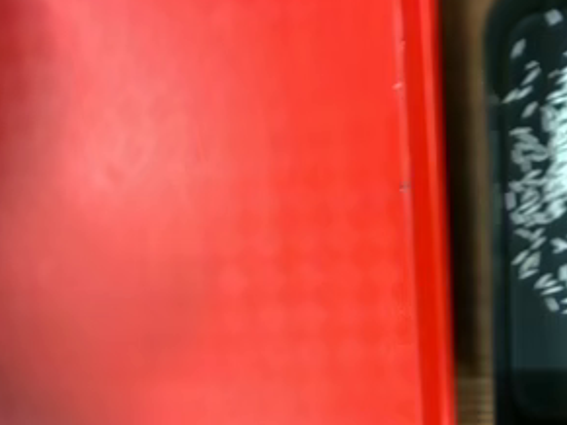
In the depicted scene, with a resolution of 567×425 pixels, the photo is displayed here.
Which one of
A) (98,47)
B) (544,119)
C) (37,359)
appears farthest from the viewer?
(37,359)

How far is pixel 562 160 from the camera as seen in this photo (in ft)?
0.82

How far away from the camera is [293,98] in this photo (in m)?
0.28

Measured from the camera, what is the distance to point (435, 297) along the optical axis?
25.6 centimetres

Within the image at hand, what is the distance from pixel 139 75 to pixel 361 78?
0.333ft

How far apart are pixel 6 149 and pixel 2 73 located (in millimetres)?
36

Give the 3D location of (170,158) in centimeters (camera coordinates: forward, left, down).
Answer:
(29.5, 5.1, -2.4)

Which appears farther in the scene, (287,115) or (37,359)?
(37,359)

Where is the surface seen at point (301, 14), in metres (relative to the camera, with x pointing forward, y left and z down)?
(0.272, -0.008, -0.083)

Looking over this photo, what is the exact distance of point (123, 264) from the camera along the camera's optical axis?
30.8cm

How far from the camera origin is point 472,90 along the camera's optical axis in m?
0.26

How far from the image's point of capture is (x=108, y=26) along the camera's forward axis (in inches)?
11.69

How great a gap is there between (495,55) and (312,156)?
0.278ft

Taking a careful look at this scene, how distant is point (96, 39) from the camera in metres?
0.30

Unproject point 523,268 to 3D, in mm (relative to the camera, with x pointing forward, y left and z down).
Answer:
(257, -100, 23)

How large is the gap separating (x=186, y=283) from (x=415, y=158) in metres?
0.12

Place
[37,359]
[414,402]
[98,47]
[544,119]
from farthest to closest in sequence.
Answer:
[37,359]
[98,47]
[414,402]
[544,119]

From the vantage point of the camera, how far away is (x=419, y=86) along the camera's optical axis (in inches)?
9.99

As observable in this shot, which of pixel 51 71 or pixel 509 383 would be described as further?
pixel 51 71

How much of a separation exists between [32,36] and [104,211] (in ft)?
0.29

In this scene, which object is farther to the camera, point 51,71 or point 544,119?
point 51,71

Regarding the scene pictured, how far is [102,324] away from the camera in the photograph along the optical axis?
315mm

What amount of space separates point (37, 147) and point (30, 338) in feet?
0.32
